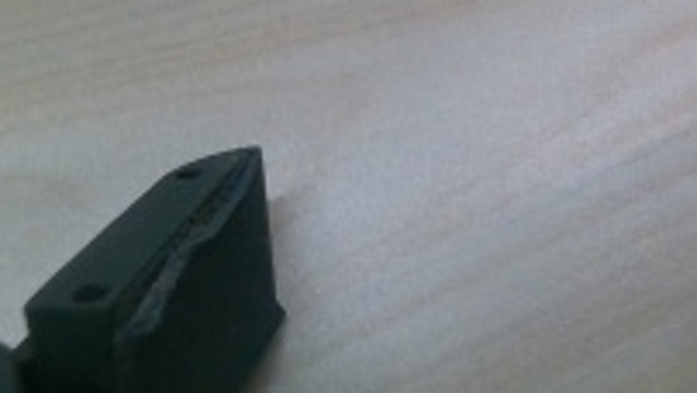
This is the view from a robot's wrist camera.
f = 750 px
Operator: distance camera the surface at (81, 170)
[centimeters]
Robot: Estimated at 11.5 centimeters.
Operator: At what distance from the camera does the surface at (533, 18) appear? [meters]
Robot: It's about 0.120 meters away.
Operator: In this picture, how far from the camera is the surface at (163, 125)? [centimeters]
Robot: It's roughly 11.6 centimeters from the lens.
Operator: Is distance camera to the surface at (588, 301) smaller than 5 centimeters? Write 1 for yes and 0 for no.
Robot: 0
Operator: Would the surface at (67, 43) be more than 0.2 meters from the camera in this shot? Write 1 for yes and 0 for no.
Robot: 0
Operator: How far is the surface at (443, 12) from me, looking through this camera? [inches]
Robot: It's 4.7 inches away.
